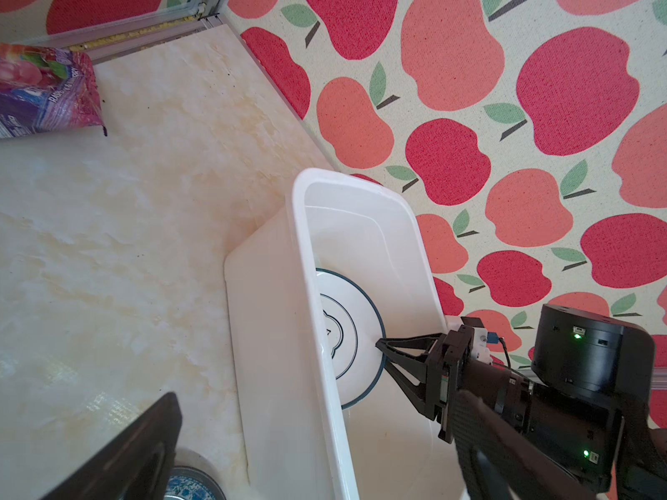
What's the camera's distance to the surface at (131, 337)?
It's roughly 26.9 cm from the lens.
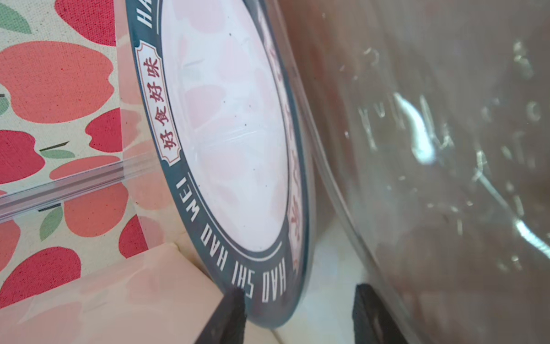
What's the camera's distance to the surface at (438, 300)?
It's roughly 7.8 cm from the lens.
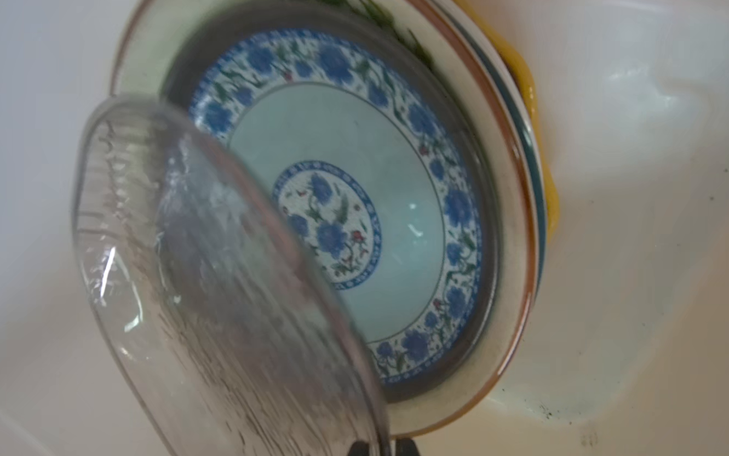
What's the camera's distance to the surface at (634, 239)?
It's roughly 15.1 cm from the lens.
